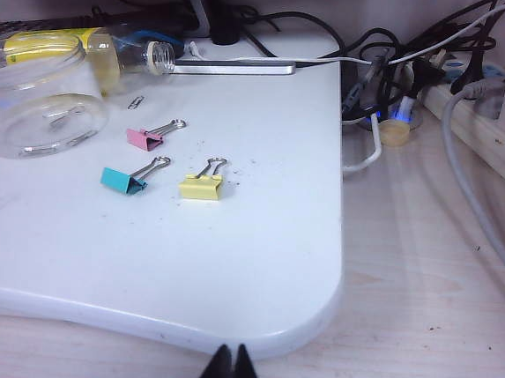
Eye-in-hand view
<question>how far left right up down to get on the yellow label
Answer in cm. Use a full sentence.</question>
<answer>In the plane normal to the approach direction, the tool must move to align with the yellow label by 23.2 cm to the left and 0.1 cm up.</answer>
<question>Along the approach axis only, how far from the fingertips to the small blue binder clip at (128,184)? Answer in cm. Use a full sentence.</question>
<answer>The remaining forward travel before the fingers are even with the small blue binder clip at (128,184) is 16.3 cm.</answer>
<question>lateral offset of the yellow clip at (200,186) from the end effector's fingertips. Answer in cm. Use a full sentence.</question>
<answer>The lateral shift required before the jaws line up with the yellow clip at (200,186) is 4.1 cm to the left.</answer>
<question>State the lateral offset of the small blue binder clip at (128,184) with respect to the gripper tips. Answer in cm. Use a full sentence.</question>
<answer>Laterally, the small blue binder clip at (128,184) lies away from the gripper tips by 8.9 cm to the left.</answer>
<question>how far ahead along the gripper direction is the yellow clip at (200,186)
Answer in cm. Use a full sentence.</question>
<answer>To be level with the yellow clip at (200,186), the gripper must still advance 16.0 cm.</answer>
